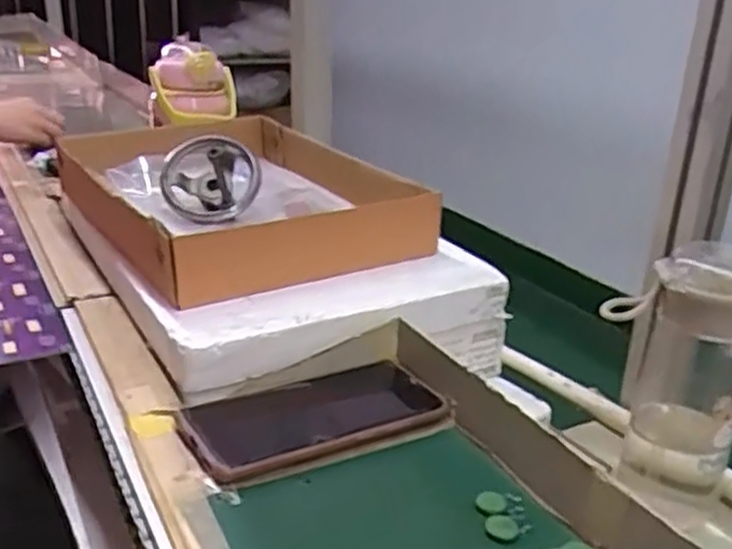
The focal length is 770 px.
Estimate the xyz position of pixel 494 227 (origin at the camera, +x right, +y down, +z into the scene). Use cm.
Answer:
(44.0, -16.0, 263.0)

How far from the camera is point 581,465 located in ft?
1.351

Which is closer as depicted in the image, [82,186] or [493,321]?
[493,321]

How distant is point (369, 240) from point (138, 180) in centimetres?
36.2

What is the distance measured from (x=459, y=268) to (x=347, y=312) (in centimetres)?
12.3

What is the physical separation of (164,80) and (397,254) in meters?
0.505

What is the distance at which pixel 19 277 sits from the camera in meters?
0.764

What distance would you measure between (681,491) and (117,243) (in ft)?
1.659

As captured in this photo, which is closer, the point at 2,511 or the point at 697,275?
the point at 697,275

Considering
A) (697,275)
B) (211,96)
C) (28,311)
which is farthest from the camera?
(211,96)

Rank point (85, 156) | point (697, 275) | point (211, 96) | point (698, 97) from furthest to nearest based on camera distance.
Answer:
point (211, 96), point (85, 156), point (698, 97), point (697, 275)

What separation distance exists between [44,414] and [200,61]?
19.92 inches

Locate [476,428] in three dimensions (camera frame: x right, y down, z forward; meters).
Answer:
(0.072, 0.100, 0.500)

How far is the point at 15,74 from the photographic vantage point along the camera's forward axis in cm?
242.3

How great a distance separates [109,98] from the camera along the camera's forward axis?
6.531ft

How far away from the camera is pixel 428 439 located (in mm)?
501

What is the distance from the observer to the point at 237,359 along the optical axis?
1.762 feet

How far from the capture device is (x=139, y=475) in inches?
17.97

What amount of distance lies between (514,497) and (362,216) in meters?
0.274

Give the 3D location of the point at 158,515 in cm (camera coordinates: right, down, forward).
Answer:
(-11.4, 13.2, 42.1)

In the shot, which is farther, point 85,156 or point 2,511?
point 2,511

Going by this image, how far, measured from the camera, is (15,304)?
69.6cm

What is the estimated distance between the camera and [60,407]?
27.63 inches
